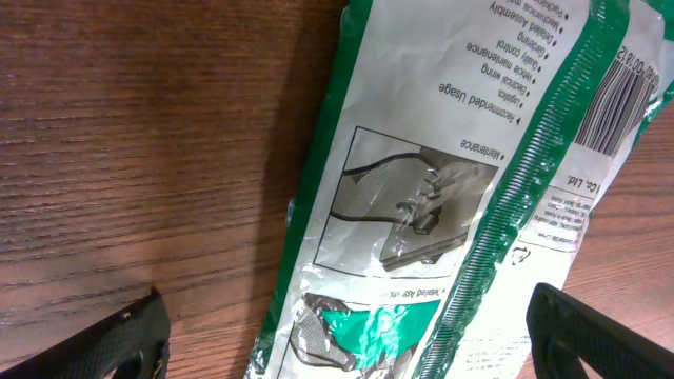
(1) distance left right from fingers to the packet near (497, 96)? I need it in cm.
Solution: 4.5 cm right, approximately.
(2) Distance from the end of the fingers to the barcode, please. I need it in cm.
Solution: About 11.2 cm from the barcode.
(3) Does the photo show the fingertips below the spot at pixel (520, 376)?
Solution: No.
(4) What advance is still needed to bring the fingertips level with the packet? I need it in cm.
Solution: Something like 2.5 cm.
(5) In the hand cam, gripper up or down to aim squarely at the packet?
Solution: It has to go up to point at the packet.
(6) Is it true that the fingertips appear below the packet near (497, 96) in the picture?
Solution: Yes.
